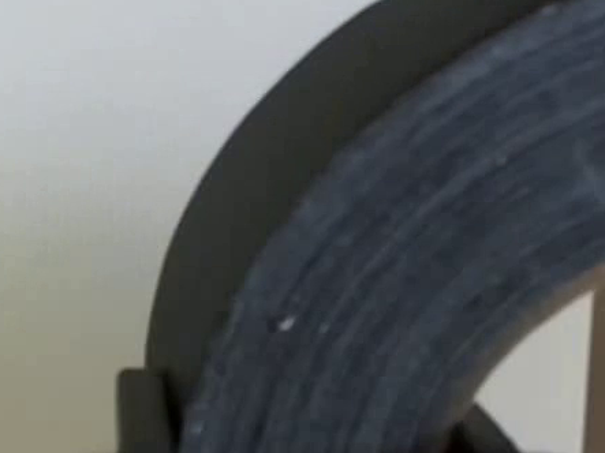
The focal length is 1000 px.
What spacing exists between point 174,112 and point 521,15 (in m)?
0.14

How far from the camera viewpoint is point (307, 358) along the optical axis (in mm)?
133

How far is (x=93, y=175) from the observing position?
249 mm

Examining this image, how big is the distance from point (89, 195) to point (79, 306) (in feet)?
0.10

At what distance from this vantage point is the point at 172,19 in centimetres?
24.4

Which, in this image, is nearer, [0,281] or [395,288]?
[395,288]

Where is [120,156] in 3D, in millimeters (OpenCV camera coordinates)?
(-45, -18, 250)

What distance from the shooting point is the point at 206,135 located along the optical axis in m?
0.26

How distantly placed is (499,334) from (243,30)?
135 mm

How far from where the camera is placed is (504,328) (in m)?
0.14

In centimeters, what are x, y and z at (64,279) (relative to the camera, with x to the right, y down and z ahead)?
(-6.1, 1.3, 25.5)

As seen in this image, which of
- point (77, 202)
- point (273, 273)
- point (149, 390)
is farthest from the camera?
point (77, 202)

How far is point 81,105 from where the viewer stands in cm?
24.3

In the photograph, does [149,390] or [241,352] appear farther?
[149,390]

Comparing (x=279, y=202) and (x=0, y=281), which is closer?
(x=279, y=202)

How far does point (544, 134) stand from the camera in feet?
0.42

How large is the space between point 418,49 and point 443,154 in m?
0.01

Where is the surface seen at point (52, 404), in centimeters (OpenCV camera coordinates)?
(-6.8, 4.9, 26.5)

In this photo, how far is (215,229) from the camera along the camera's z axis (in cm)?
14.7

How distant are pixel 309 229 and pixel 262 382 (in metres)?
0.02

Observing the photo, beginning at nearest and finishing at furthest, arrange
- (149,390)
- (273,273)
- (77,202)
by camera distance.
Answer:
(273,273) < (149,390) < (77,202)

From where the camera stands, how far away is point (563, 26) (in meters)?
0.12

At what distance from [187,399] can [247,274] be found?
0.02 m
